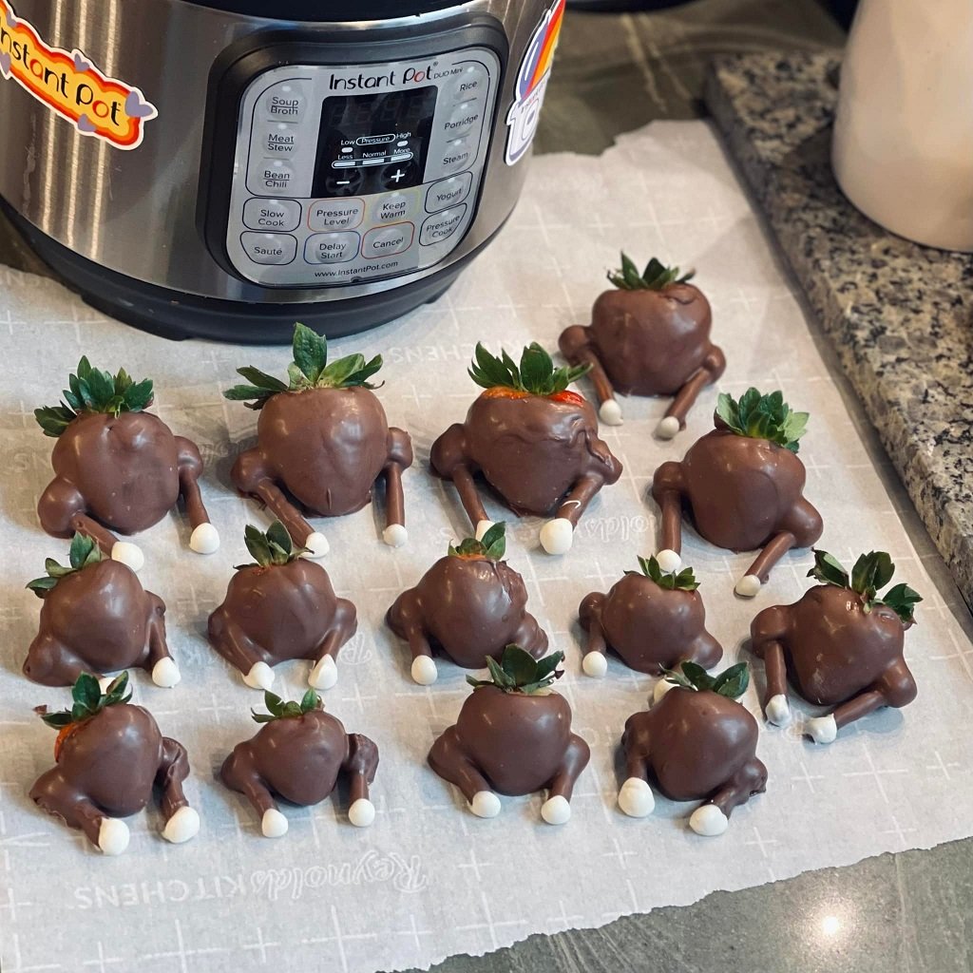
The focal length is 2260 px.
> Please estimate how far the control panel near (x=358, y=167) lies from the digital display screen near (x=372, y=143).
Around 11 millimeters.
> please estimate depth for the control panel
Around 797 millimeters.
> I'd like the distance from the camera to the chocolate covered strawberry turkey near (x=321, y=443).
Around 812 millimeters.
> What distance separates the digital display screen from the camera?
Around 792 millimeters.
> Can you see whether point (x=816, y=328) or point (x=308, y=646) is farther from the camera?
Point (x=816, y=328).
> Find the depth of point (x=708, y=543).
Around 849 millimeters.
